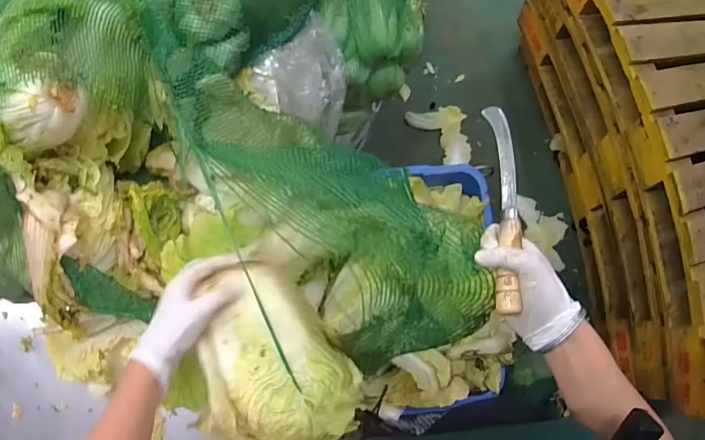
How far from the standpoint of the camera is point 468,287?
45.1cm

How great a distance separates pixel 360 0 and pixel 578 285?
3.743 ft

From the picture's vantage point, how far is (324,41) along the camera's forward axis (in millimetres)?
787

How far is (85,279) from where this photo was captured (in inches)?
20.07

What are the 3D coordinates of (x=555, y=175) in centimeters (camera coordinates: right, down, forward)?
(69.7, -13.2, 152.0)

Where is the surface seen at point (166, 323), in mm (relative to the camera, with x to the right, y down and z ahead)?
(-179, 105, 440)

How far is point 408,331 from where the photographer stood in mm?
617

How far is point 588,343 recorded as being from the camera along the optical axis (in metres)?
0.374

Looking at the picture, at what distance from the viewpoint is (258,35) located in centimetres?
65.5

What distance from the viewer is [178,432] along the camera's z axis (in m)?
0.575

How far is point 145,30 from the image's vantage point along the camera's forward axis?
19.78 inches

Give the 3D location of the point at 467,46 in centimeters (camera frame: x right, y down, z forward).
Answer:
(44.2, -61.4, 163.6)

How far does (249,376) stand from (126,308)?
0.192m

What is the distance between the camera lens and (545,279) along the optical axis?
38.5 centimetres

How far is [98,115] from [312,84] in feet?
1.169
